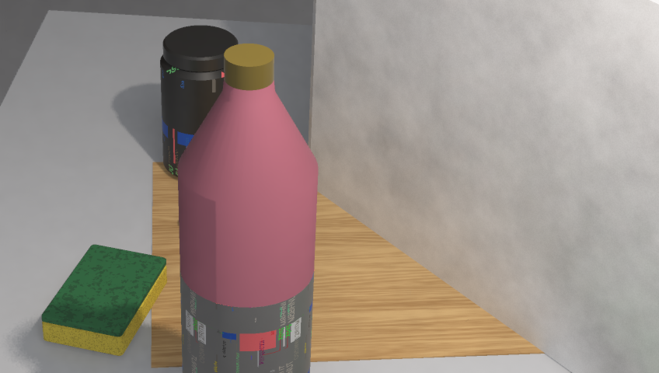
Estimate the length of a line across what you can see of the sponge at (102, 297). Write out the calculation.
Physical span ≈ 7.2 cm
Opposite edges: (68, 276), (142, 322)
Span in the image = √((142 - 68)² + (322 - 276)²) = 87 px
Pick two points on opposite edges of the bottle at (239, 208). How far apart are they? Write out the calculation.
Physical span ≈ 8.5 cm
Opposite edges: (179, 208), (315, 208)
Span in the image = 315 - 179 = 136 px
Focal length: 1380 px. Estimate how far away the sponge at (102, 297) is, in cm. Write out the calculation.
Depth = focal length · physical span / span in the image = 1380 · 7.2 / 87 = 114.2 cm
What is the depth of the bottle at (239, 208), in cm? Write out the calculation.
Depth = focal length · physical span / span in the image = 1380 · 8.5 / 136 = 86.2 cm
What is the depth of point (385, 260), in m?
1.180
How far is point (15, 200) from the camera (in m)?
1.236
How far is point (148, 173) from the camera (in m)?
1.283
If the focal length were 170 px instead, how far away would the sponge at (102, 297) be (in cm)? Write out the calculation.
Depth = focal length · physical span / span in the image = 170 · 7.2 / 87 = 14.1 cm
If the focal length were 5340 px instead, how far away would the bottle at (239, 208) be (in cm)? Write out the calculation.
Depth = focal length · physical span / span in the image = 5340 · 8.5 / 136 = 333.8 cm
